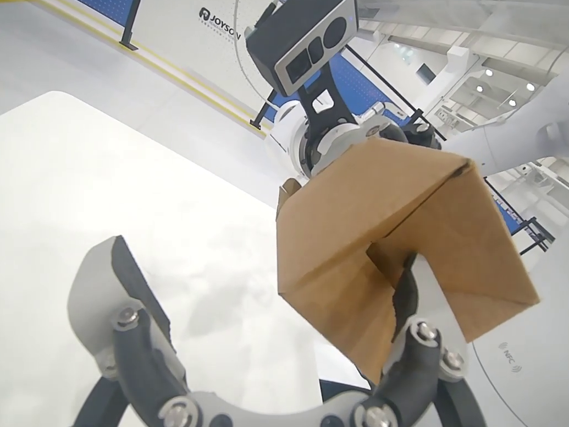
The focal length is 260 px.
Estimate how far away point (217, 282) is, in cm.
43.3
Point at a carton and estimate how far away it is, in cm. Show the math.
Location: (360, 213)
Endpoints: (291, 305), (492, 202)
Span in the image = sqrt((492 - 291)**2 + (305 - 202)**2) = 226 px
Physical span ~ 8.3 cm
Depth = focal length * physical span / span in the image = 260 * 8.3 / 226 = 9.5 cm
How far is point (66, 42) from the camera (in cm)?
184.9
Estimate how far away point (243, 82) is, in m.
2.712
